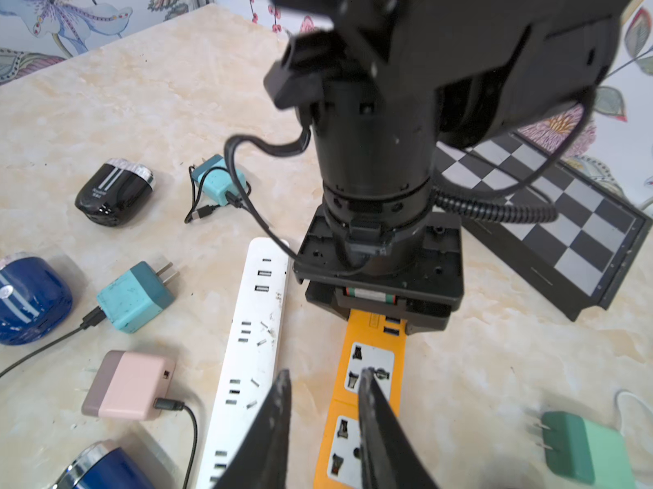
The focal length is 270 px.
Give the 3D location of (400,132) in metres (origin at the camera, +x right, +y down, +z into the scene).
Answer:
(0.027, -0.039, 0.100)

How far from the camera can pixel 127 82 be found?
41.7cm

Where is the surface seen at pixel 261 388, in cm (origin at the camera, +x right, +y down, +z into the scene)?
(-5.0, 10.3, 21.3)

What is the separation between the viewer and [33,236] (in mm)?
280

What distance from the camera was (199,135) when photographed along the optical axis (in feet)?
1.235

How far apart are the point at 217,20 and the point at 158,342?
59.9 centimetres

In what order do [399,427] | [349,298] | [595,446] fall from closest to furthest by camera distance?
[399,427]
[349,298]
[595,446]

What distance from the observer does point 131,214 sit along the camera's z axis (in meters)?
0.293

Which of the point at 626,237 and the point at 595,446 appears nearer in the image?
the point at 595,446

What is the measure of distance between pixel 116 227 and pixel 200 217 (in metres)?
0.086

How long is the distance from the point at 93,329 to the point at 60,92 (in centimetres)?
36.3

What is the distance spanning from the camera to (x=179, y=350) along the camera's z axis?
0.243 meters

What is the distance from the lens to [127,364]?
0.209 m

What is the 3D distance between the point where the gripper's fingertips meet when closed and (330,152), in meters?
0.085

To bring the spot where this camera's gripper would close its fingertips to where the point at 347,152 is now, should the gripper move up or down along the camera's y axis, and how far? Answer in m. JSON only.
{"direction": "up", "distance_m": 0.082}

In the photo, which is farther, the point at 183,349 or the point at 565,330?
the point at 565,330

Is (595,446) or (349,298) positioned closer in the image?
(349,298)

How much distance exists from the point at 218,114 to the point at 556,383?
504 mm

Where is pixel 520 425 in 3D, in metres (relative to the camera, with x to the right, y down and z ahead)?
(0.167, 0.145, 0.243)

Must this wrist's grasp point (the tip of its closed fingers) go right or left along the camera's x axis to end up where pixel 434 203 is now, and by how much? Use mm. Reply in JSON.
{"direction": "right", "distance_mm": 55}

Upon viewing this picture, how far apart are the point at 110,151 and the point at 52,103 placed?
0.138 m

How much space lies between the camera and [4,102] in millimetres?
369

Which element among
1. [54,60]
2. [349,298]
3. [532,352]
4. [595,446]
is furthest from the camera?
[54,60]

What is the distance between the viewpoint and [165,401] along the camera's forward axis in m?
0.208

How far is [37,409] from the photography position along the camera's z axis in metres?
0.213

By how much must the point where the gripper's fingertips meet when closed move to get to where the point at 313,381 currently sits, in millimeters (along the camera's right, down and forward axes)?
(-12, 63, 145)

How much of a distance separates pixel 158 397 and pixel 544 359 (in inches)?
13.61
